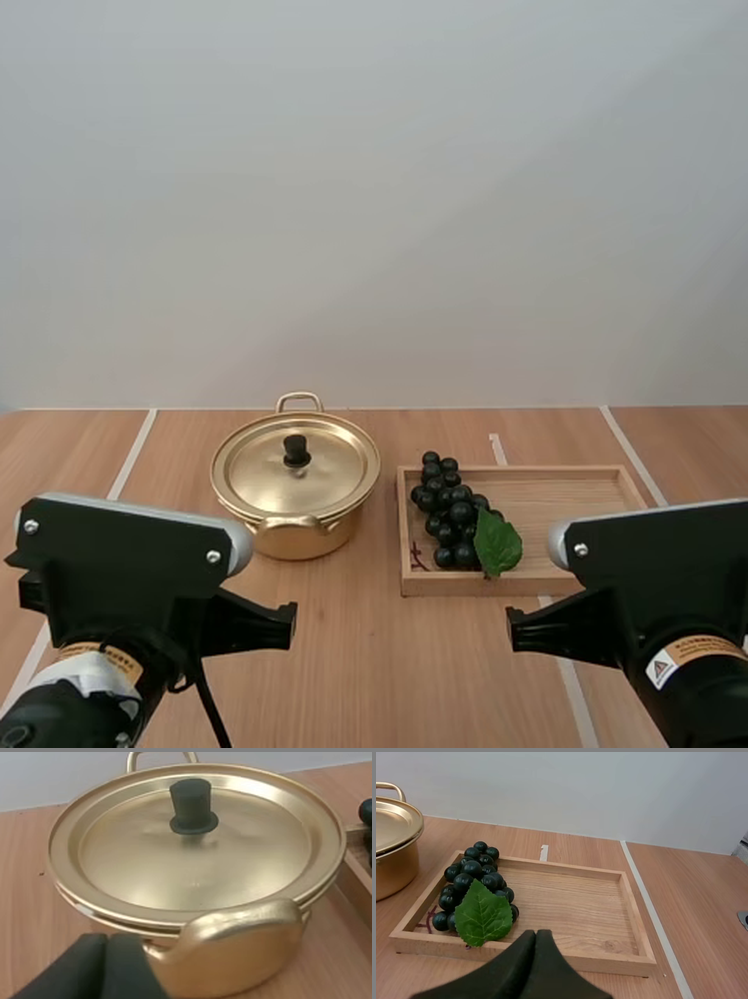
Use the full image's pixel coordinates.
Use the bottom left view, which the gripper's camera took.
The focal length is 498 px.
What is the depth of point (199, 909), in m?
0.24
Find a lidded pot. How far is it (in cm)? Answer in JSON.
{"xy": [185, 862], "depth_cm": 26.0}
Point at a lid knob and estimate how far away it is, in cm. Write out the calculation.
Position in the image: (194, 807)
Edge pixels: (194, 779), (194, 834)
Size in the image = 834 - 779 = 55 px
Real size: about 3.0 cm
Depth = focal length * real size / size in the image = 498 * 3.0 / 55 = 27.2 cm
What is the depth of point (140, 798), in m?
0.34
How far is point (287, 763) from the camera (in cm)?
50.6
